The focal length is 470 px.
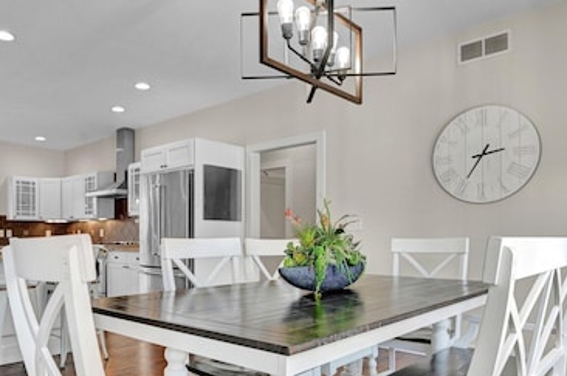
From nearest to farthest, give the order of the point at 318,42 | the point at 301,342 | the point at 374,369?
the point at 301,342 → the point at 318,42 → the point at 374,369

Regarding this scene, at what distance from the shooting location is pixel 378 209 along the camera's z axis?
168 inches

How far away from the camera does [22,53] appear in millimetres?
4006

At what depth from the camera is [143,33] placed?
3.77 metres

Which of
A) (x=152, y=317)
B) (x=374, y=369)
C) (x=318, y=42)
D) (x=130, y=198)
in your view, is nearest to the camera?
(x=152, y=317)

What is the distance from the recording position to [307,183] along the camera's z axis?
698 centimetres

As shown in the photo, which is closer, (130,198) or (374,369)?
(374,369)

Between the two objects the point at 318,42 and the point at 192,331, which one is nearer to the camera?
the point at 192,331

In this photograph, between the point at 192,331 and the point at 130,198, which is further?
the point at 130,198

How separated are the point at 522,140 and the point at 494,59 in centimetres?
66

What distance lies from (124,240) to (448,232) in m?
5.12

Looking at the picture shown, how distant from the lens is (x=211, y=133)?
5715 millimetres

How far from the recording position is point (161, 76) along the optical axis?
474 centimetres

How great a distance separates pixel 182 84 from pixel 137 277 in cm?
253

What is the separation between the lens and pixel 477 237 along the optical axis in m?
3.74

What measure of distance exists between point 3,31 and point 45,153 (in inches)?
189

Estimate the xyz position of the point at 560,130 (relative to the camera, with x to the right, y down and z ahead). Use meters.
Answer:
(1.88, -0.37, 3.51)

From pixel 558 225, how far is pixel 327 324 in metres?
2.85

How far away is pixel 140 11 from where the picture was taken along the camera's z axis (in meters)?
3.44

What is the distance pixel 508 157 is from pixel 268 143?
2.34 meters

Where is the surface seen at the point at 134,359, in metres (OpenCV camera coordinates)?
(-1.22, 1.40, 3.54)

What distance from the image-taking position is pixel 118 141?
6705 millimetres

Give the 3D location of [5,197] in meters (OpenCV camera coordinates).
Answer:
(-4.56, 0.15, 7.22)
